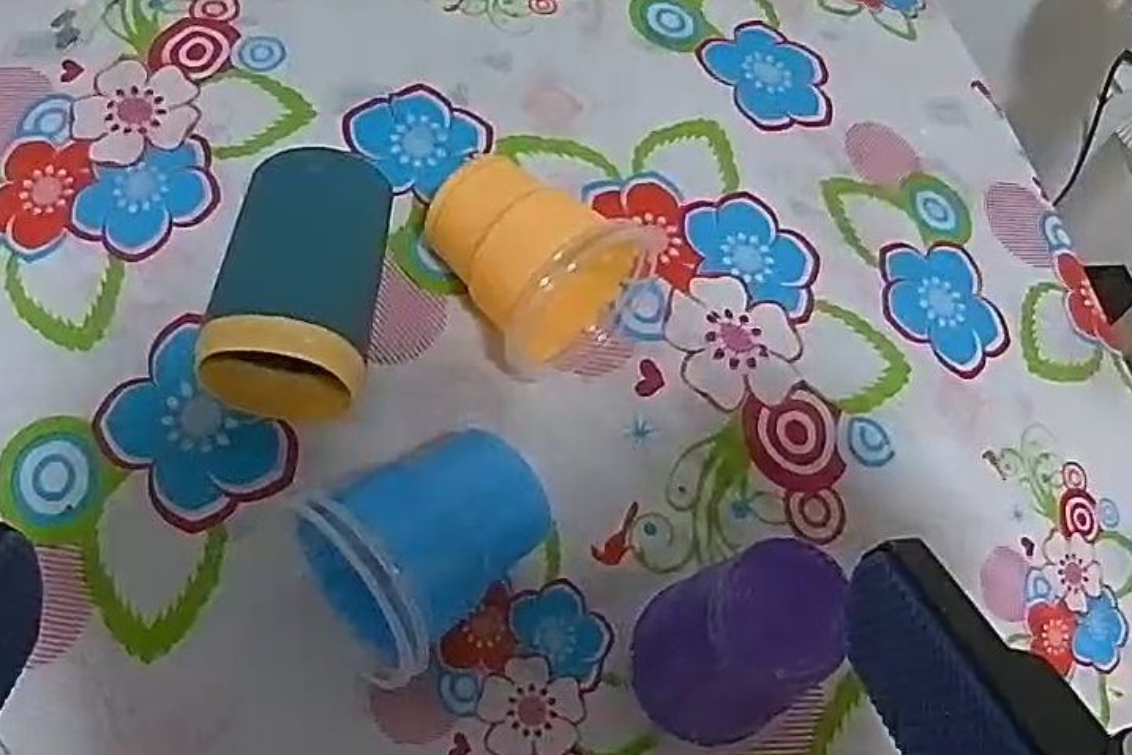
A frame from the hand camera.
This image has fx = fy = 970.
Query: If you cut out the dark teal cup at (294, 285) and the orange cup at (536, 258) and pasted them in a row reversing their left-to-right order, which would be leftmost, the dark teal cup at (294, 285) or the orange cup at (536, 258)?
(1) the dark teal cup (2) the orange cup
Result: (2)
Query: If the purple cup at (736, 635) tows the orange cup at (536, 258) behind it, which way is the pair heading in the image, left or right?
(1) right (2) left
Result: (1)
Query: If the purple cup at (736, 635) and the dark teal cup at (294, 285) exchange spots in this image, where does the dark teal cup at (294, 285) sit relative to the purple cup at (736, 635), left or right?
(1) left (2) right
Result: (2)
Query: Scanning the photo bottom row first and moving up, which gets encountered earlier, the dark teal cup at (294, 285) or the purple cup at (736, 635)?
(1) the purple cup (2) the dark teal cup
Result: (1)
